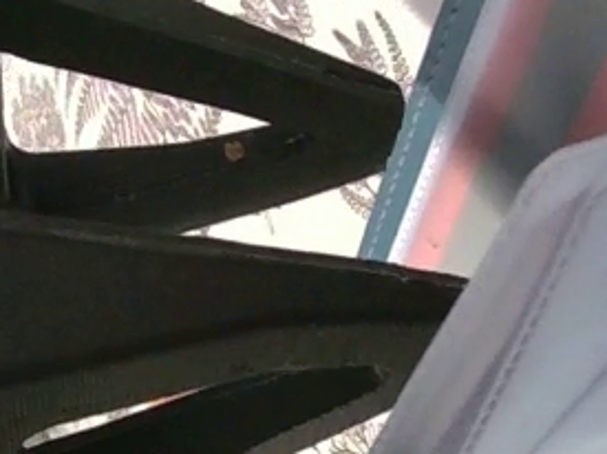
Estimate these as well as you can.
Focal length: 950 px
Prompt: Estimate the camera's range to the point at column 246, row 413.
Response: The point at column 246, row 413 sits about 12.1 cm away.

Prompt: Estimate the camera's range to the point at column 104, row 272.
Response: The point at column 104, row 272 sits about 8.8 cm away.

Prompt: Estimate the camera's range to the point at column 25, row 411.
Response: The point at column 25, row 411 sits about 8.2 cm away.

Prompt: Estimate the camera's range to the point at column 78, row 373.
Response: The point at column 78, row 373 sits about 8.2 cm away.

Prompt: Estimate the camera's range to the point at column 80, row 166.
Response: The point at column 80, row 166 sits about 15.0 cm away.

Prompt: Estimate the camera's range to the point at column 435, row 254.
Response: The point at column 435, row 254 sits about 16.8 cm away.

